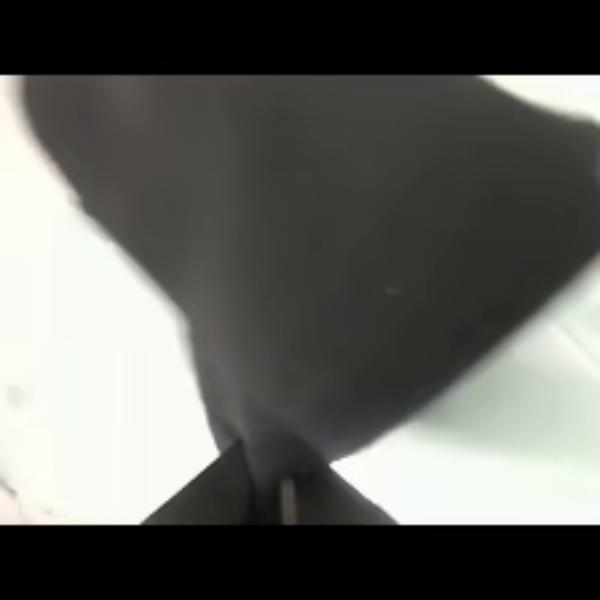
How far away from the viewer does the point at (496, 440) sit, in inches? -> Roughly 8.0 inches from the viewpoint.
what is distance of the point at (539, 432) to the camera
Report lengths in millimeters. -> About 191 millimeters from the camera.
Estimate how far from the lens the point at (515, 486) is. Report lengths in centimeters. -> It's 20.1 centimeters away.
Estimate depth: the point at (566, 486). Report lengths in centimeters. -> It's about 18.7 centimeters away.
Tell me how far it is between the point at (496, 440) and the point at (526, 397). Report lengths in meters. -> About 0.020 meters apart.
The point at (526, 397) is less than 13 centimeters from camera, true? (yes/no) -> No.
